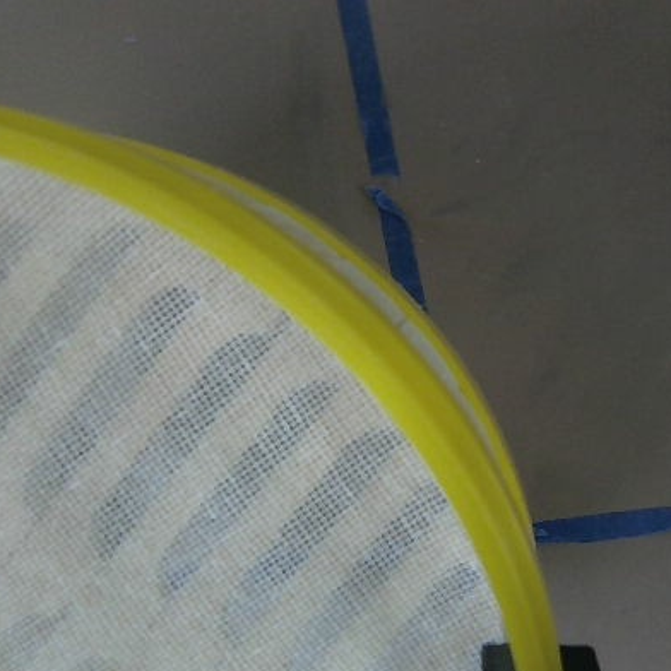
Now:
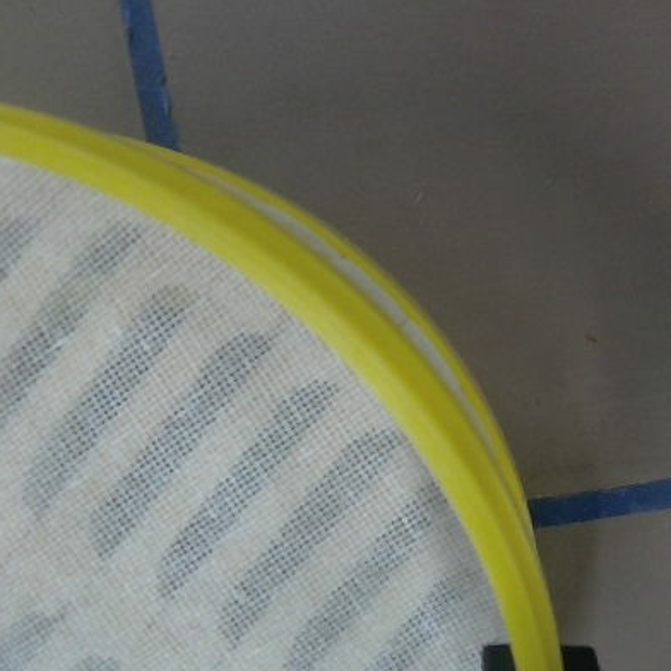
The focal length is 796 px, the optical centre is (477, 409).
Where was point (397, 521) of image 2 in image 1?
moved
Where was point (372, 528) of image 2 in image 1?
moved
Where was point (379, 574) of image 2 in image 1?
moved
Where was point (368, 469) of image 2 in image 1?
moved
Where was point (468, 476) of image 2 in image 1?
moved
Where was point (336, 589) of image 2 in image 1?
moved
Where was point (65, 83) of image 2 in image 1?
out of view
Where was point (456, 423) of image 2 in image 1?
moved
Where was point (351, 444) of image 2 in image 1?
moved
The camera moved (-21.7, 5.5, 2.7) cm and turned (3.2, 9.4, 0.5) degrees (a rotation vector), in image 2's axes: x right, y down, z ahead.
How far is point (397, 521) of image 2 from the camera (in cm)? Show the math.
Match in image 1: it moved, so can't triangulate
Depth ≈ 17.0 cm
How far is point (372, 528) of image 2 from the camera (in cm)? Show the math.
Match in image 1: it moved, so can't triangulate
Depth ≈ 17.3 cm
